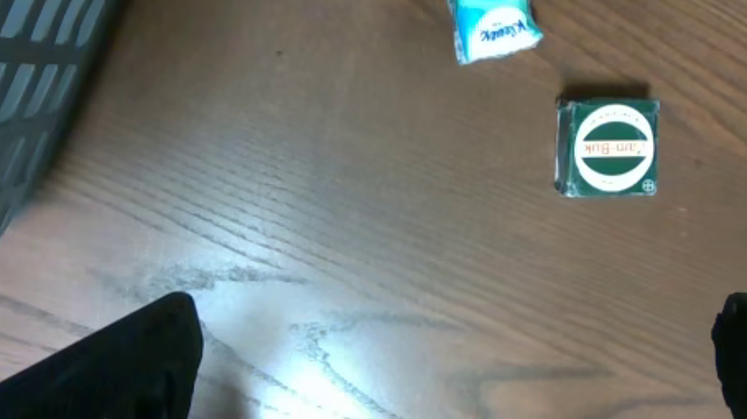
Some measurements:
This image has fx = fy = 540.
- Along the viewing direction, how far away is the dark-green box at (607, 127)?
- Approx. 0.341m.
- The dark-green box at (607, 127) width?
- Approx. 0.066m.
